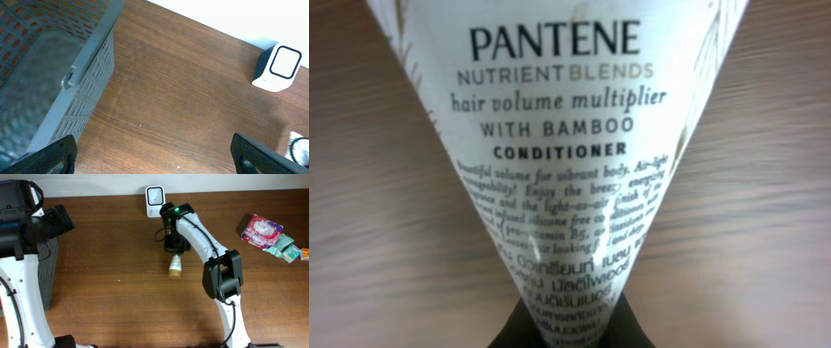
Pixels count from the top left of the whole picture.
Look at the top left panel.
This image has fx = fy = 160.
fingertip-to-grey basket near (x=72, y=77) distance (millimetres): 145
